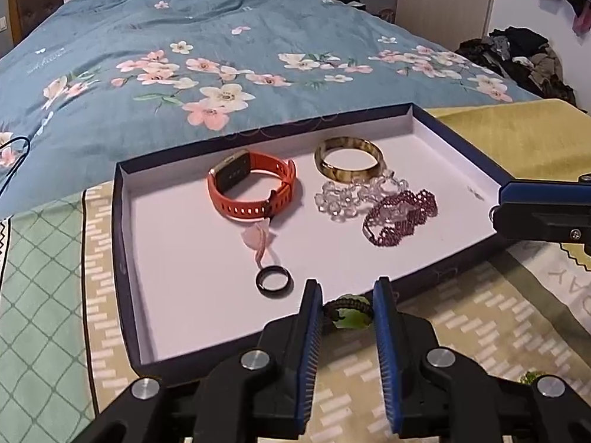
I'm wondering whether the orange watch is less wide than 4 inches. (Y/N)
Y
